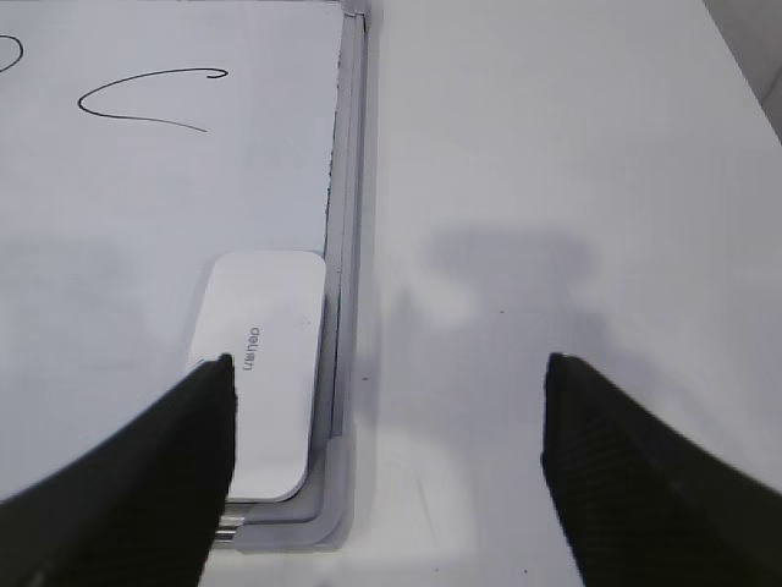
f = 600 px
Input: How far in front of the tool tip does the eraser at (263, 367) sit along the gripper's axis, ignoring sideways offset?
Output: 139 mm
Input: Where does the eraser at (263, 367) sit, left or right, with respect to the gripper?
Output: left
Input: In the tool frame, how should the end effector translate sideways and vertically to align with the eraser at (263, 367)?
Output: left: 56 mm, down: 84 mm
